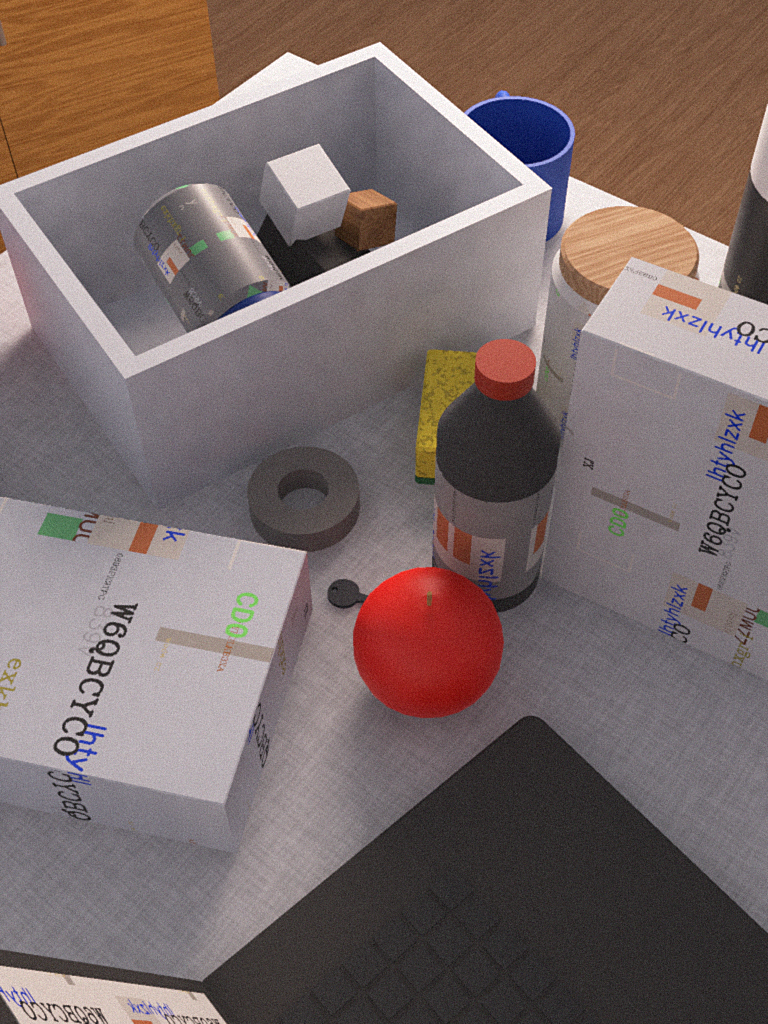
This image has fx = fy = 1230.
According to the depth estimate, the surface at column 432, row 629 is 0.637 meters from the camera.
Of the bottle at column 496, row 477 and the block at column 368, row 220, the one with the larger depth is the block.
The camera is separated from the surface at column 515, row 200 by 0.776 meters.
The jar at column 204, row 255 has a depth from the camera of 0.745 meters.
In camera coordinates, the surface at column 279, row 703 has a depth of 0.683 meters.
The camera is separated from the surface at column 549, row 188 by 0.783 meters.
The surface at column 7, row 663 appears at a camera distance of 0.643 meters.
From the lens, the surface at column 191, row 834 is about 0.634 meters away.
